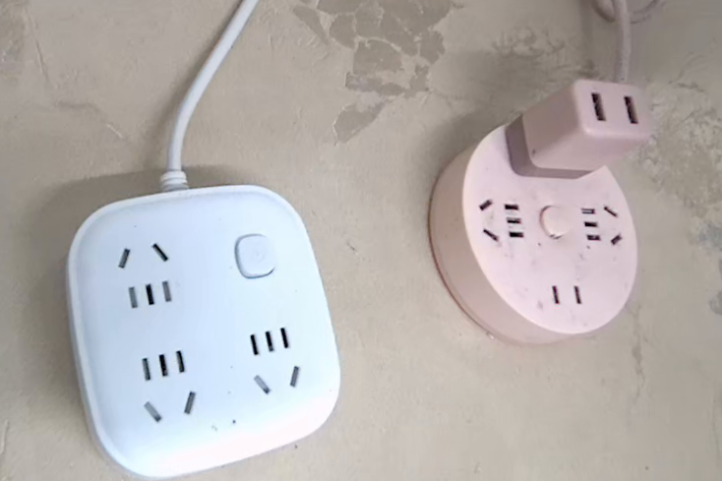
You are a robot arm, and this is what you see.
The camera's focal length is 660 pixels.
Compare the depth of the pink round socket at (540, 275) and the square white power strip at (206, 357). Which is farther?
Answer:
the pink round socket
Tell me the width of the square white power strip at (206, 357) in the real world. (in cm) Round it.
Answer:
10 cm
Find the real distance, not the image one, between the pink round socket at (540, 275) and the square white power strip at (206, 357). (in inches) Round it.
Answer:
6 in
